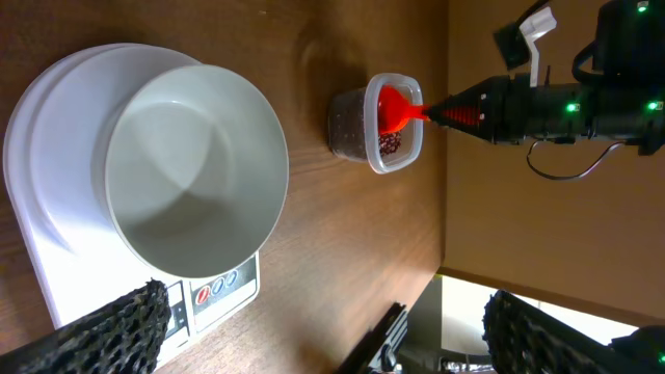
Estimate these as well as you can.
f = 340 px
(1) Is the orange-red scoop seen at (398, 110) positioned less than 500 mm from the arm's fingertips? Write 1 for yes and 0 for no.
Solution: 1
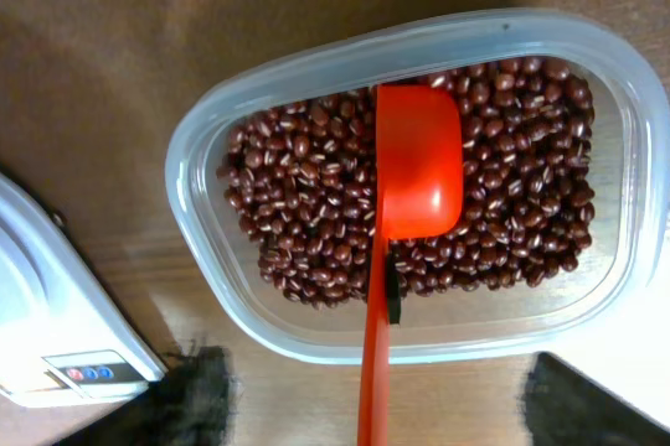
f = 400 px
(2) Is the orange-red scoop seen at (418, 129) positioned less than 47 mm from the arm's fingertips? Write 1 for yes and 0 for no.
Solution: 0
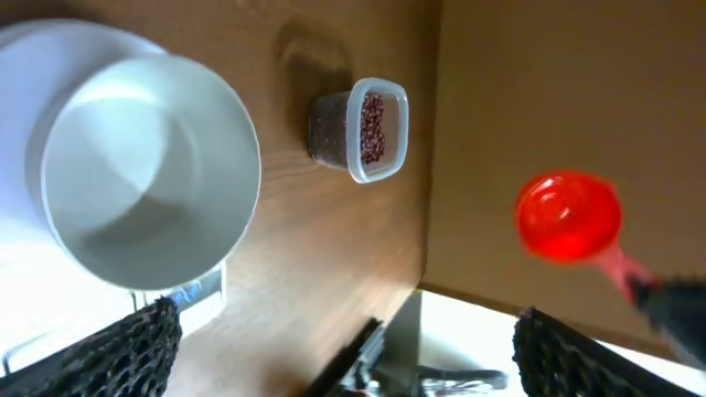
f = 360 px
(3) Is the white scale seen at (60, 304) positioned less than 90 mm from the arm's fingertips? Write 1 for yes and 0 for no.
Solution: 0
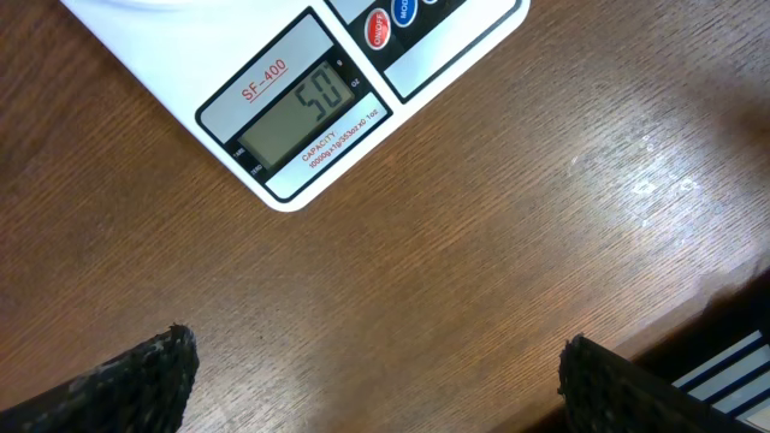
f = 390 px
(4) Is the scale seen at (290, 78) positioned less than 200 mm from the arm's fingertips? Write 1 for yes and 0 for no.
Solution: 1
